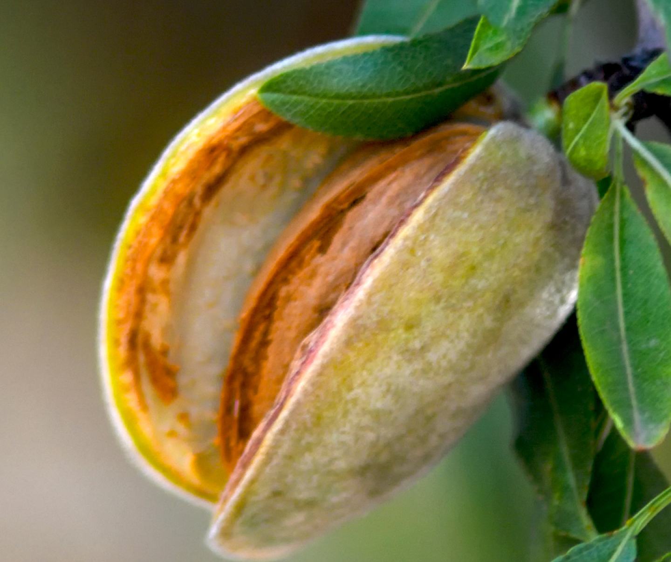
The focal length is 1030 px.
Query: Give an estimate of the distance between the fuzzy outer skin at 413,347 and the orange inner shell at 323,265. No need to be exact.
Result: About 10 mm
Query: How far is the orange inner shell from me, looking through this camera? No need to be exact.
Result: About 79 mm
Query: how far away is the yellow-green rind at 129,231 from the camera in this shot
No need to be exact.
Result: About 81 mm
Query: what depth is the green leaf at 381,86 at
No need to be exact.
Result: About 77 mm
